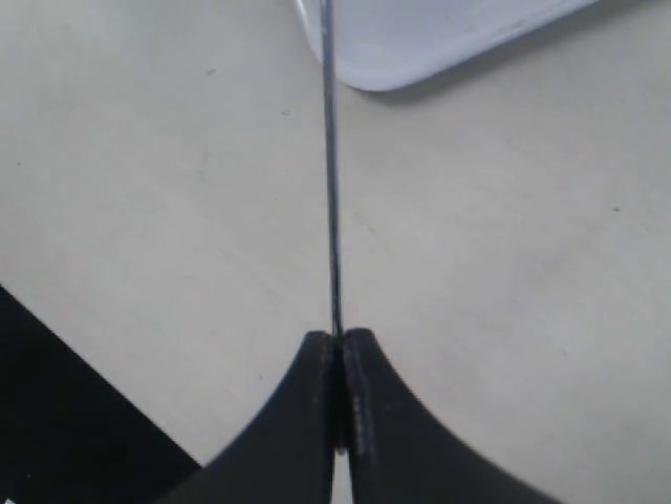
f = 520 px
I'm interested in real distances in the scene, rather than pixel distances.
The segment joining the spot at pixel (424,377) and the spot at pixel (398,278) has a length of 4.4 cm.
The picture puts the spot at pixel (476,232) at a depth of 21.1 cm.
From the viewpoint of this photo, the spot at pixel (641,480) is 20.5 cm away.
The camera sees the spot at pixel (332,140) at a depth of 22.2 cm.
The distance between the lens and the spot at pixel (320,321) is 23.4 cm.
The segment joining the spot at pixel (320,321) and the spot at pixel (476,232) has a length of 7.9 cm.
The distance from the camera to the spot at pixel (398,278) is 22.2 cm.
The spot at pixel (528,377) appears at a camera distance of 21.2 cm.
